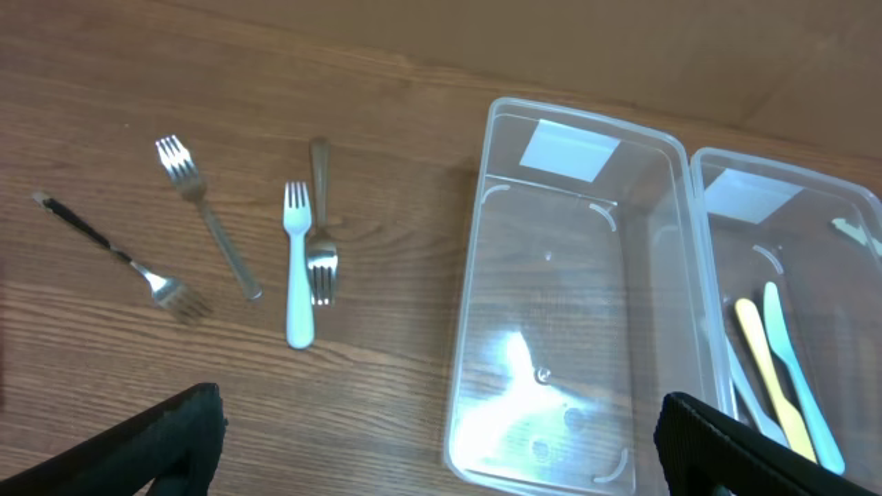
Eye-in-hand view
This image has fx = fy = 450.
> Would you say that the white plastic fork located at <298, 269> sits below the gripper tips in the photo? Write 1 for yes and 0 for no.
0.
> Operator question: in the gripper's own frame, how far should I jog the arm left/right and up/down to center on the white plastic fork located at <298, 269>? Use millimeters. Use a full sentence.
Move the gripper 126 millimeters to the left and 116 millimeters down.
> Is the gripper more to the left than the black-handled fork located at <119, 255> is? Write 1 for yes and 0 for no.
0
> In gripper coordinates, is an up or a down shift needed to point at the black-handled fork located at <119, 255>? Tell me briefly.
Shift down.
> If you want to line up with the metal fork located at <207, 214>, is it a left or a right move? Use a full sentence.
Horizontally, the metal fork located at <207, 214> is offset from the gripper to the left.
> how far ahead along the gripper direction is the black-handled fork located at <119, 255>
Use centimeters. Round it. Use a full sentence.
To be level with the black-handled fork located at <119, 255>, the gripper must still advance 26 centimeters.
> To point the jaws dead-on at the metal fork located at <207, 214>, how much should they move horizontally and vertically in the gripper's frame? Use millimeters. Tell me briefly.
You'd move 217 millimeters to the left and 79 millimeters down.
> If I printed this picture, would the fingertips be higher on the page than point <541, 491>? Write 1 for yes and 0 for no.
1.
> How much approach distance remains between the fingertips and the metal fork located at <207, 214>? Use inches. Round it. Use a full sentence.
The forward offset of the metal fork located at <207, 214> from the gripper's fingertips along the gripper's axis is 12 inches.
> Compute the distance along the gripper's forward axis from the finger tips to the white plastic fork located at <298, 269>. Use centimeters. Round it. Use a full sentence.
The approach-axis offset between the TCP and the white plastic fork located at <298, 269> is 27 centimeters.
